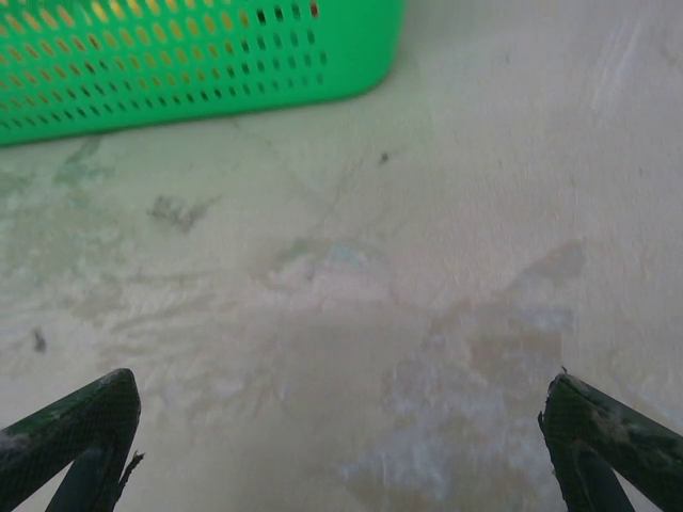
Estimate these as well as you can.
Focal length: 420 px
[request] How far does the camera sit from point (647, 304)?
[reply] around 139 mm
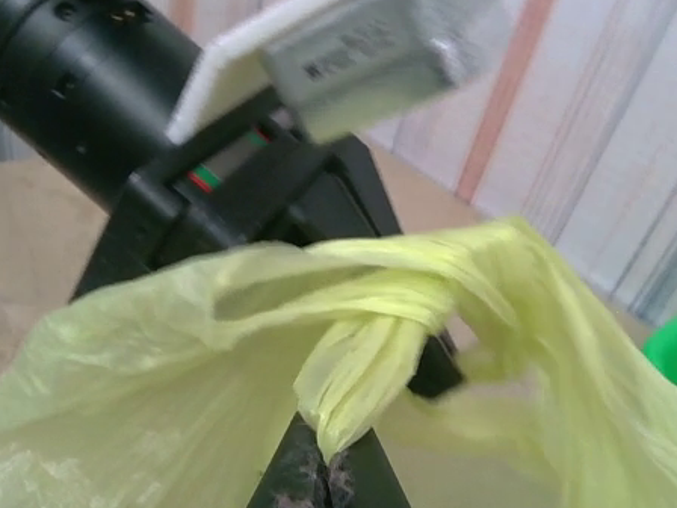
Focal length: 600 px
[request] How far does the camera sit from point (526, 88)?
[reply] around 713 mm
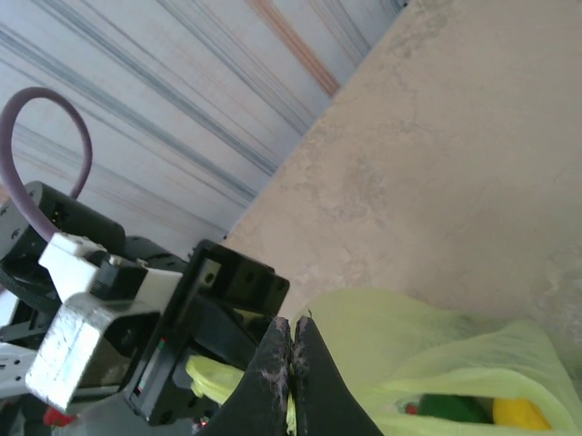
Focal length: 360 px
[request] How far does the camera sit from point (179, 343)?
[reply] around 185 mm
